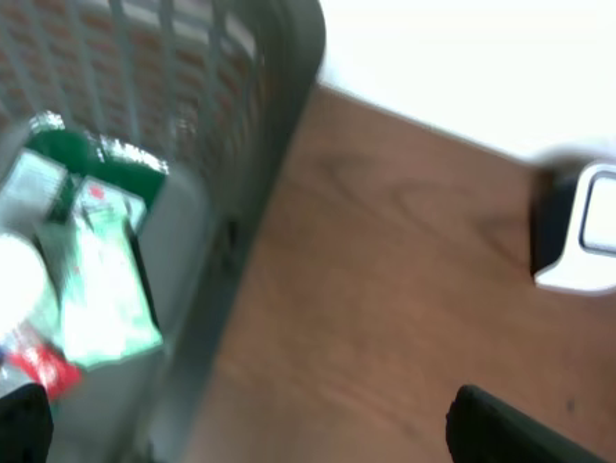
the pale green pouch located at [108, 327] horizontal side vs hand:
Left
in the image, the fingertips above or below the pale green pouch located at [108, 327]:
Below
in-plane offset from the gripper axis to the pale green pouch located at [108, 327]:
12 cm left / 16 cm down
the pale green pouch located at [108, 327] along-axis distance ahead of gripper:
25 cm
